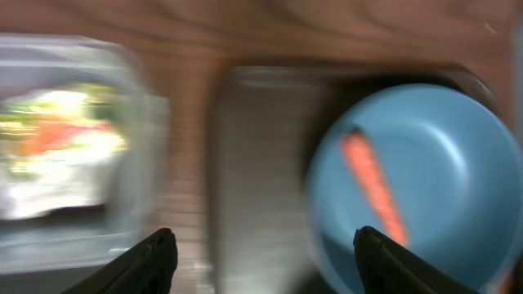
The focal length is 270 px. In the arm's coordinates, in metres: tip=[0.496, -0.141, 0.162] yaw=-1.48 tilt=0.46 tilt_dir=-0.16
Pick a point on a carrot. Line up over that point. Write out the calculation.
Carrot: at (358, 153)
Going straight down, the gripper lands at: (241, 180)
Gap right in the image ≈ 0.109 m
Gap up in the image ≈ 0.027 m
Image right, in the arm's axes = (cos(yaw), sin(yaw)) = (cos(-1.48), sin(-1.48)) = (0.091, -0.996)
Image up, in the arm's axes = (-sin(yaw), cos(yaw)) = (0.996, 0.091)
Move = gap right × image right + gap up × image up = 0.109 × (0.091, -0.996) + 0.027 × (0.996, 0.091) = (0.037, -0.106) m
Target = tip + move = (0.496, -0.141) + (0.037, -0.106) = (0.533, -0.247) m
Distance to move = √(0.037² + (-0.106)²) = 0.112 m
Lined up before the move (within 0.02 m)? 0.112 ≥ 0.02, so no
